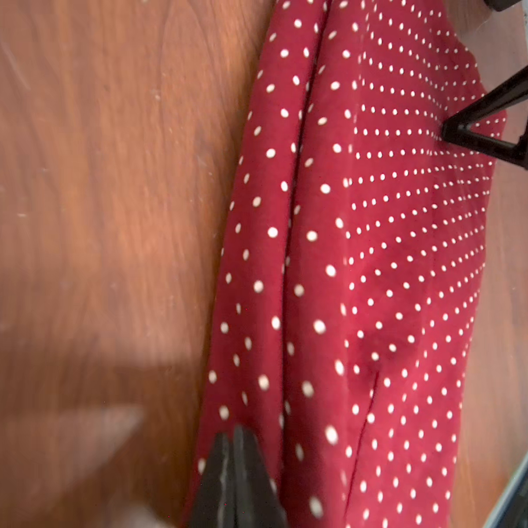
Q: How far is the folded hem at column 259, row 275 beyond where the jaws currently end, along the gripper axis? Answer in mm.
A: approx. 30 mm
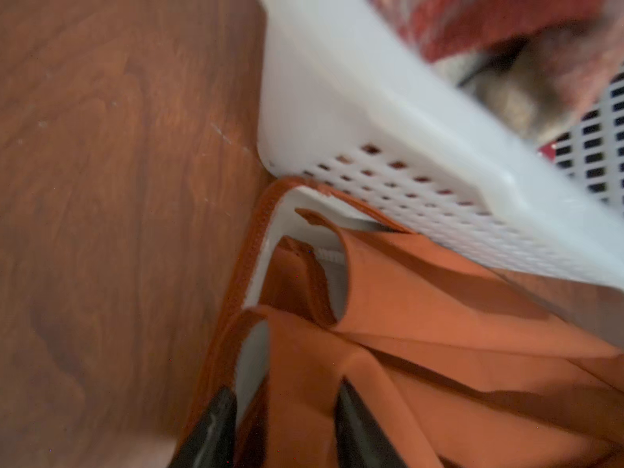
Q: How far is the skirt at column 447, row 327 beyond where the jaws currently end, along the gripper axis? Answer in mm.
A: approx. 32 mm
